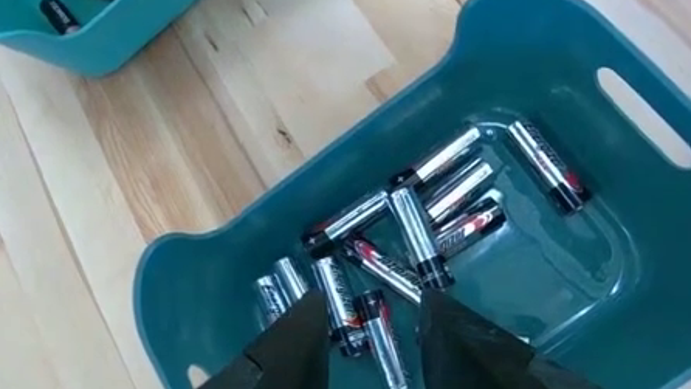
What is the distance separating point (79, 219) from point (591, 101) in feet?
0.917

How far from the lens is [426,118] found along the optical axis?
0.778 feet

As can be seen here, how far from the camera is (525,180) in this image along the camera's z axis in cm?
24.4

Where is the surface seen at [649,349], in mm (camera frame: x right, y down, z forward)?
(107, 55, 177)

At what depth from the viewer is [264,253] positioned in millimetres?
248

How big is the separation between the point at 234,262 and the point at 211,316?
2.8cm

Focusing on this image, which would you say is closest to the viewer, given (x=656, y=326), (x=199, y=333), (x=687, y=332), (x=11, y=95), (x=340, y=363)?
(x=687, y=332)

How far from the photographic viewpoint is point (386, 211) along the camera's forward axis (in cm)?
25.1

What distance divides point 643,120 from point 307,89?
16.3 centimetres

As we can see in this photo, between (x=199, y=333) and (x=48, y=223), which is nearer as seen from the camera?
(x=199, y=333)

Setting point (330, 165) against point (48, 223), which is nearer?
point (330, 165)

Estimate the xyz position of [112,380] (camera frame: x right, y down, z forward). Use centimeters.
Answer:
(-13.1, 10.4, 27.0)

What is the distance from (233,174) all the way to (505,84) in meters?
0.149

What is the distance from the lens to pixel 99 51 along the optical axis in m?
0.284

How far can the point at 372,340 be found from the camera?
0.235 meters

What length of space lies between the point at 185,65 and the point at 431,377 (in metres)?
0.266

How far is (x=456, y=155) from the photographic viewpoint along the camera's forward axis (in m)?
0.247

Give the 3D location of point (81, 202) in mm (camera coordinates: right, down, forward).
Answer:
(-161, 5, 300)

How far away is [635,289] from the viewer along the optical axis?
0.221 meters

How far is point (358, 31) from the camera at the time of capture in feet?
0.940

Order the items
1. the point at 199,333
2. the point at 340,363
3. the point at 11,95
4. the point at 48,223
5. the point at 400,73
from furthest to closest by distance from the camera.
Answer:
the point at 11,95, the point at 48,223, the point at 400,73, the point at 340,363, the point at 199,333

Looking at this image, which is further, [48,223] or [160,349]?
[48,223]
